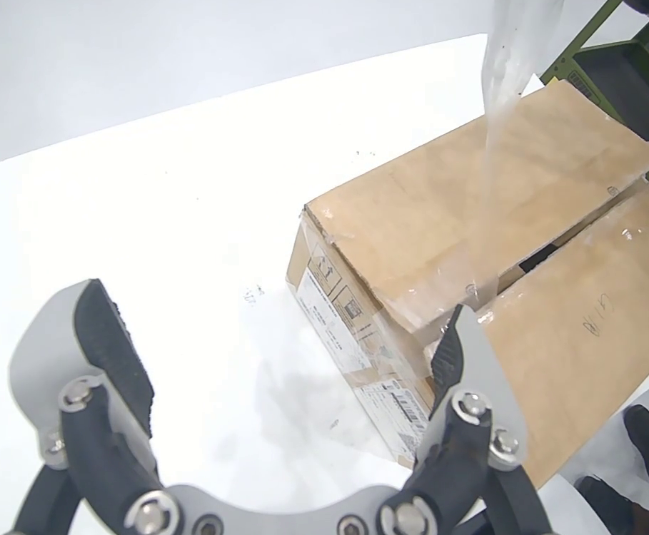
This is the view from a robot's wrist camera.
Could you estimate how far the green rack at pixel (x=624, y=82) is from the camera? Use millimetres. 984 mm
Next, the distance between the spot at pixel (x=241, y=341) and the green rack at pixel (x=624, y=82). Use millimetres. 1248 mm
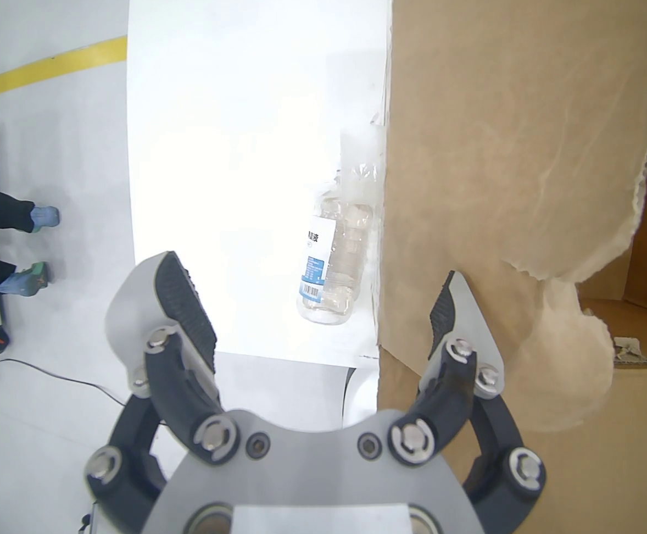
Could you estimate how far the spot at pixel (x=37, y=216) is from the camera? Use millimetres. 1029 mm
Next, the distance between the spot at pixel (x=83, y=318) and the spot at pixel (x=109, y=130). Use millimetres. 859 mm
